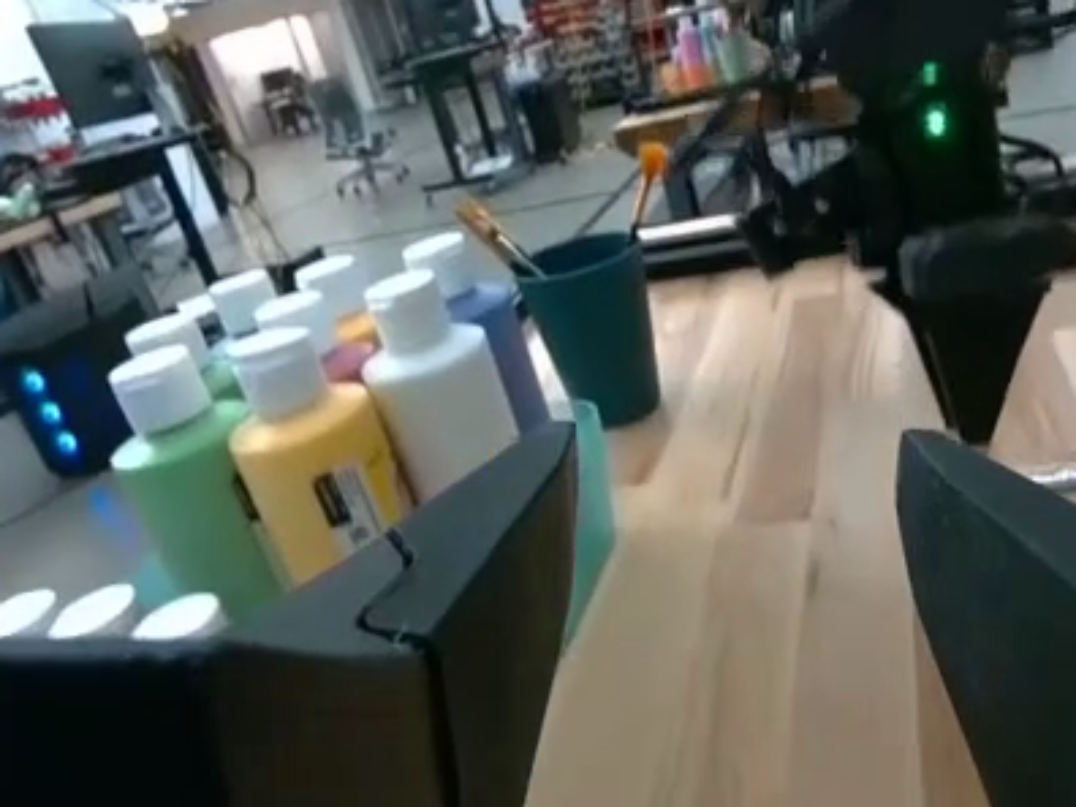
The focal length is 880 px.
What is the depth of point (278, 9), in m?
4.179
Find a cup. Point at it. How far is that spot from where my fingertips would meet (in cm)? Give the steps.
Where the fingertips would meet: at (750, 481), depth ≈ 11.0 cm
Cup: at (588, 302), depth ≈ 47.5 cm
Forward = object depth - fingertip depth = 47.5 - 11.0 = 36.5 cm
Right of the fingertips ≈ -5.4 cm
Down from the fingertips ≈ -3.3 cm
Total distance = sqrt(forward^2 + right^2 + down^2) = sqrt(36.5^2 + (-5.4)^2 + (-3.3)^2) = 37.0 cm
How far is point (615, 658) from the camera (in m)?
0.323
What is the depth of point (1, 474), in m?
2.944
